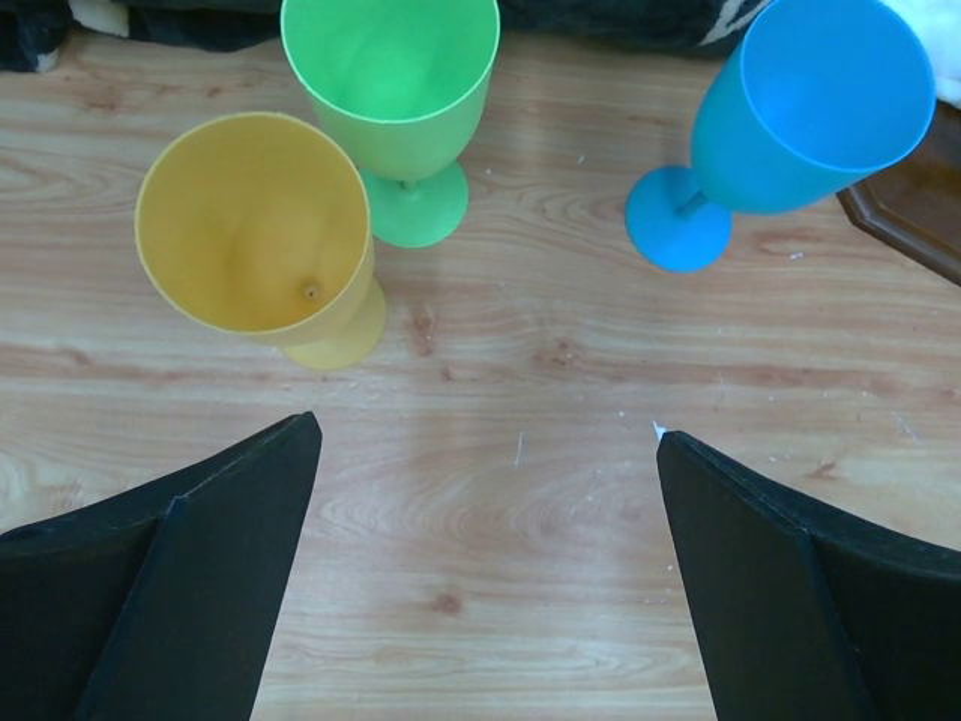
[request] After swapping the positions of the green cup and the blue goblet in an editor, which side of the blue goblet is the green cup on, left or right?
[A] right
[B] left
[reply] A
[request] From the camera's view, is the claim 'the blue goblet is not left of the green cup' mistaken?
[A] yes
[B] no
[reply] B
